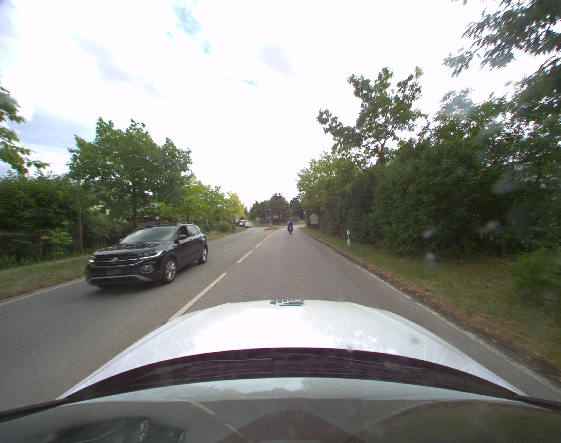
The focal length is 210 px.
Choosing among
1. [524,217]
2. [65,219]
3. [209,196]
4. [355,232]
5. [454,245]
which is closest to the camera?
[524,217]

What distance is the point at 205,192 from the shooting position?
69.5 feet

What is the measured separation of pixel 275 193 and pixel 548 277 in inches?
2439

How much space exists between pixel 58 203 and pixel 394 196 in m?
19.9

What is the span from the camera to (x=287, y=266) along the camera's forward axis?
692 cm

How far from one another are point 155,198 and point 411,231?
14617 mm

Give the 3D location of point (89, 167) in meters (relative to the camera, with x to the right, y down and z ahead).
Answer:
(-9.04, -2.41, 9.71)

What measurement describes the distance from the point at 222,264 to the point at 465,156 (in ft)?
29.3

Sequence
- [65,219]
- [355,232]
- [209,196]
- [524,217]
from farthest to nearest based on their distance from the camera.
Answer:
[209,196] > [65,219] > [355,232] > [524,217]

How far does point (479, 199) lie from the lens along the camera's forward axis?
6317 millimetres

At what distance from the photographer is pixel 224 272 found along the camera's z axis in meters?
6.15

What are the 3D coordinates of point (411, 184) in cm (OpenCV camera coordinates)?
(430, -118, 708)

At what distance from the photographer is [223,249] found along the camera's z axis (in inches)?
480

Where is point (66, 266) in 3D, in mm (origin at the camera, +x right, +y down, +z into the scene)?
(-8375, 1762, 8053)

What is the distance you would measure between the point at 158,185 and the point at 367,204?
13.0 metres

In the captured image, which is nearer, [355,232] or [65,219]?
[355,232]

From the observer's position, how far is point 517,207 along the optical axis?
6310 millimetres

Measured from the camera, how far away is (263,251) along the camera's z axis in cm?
1071

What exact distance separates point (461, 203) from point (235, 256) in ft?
28.2

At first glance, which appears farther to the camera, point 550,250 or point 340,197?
point 340,197

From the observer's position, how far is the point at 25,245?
37.8 ft

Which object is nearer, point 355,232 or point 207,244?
point 207,244

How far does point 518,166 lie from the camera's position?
7057mm
